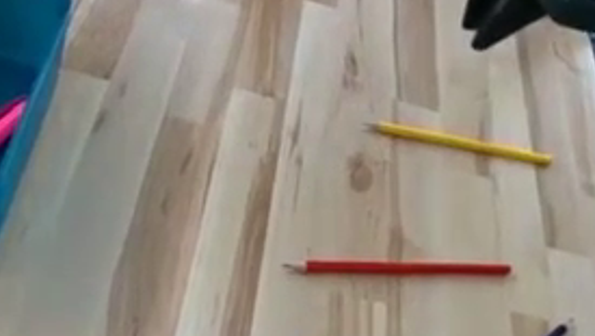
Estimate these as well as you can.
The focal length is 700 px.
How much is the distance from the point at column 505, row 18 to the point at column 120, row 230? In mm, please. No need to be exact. Roughly 278 mm.
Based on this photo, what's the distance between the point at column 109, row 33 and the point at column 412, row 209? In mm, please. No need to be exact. Roughly 272 mm.
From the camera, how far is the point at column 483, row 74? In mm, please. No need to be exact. Roughly 681 mm.
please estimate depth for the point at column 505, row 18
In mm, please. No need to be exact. Roughly 453 mm.
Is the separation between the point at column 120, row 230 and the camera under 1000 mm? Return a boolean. True
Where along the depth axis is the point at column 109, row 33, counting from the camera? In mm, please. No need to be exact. Roughly 567 mm.
